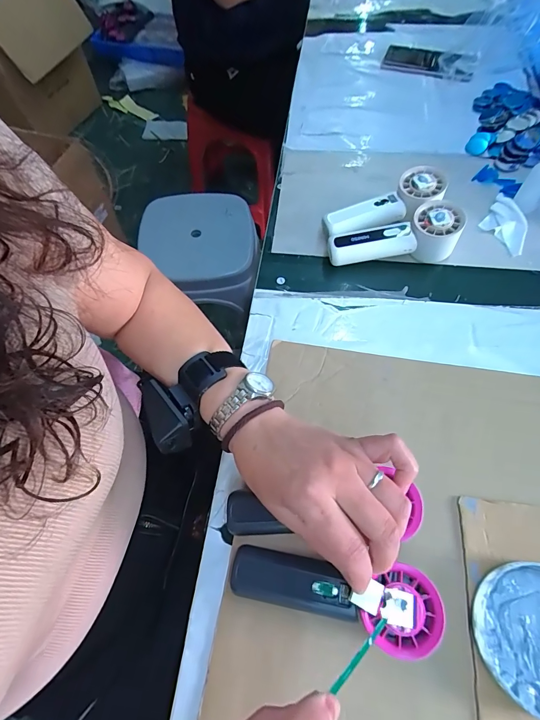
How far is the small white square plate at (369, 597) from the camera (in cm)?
25.9
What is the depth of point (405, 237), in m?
0.420
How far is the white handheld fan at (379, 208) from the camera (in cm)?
46.4
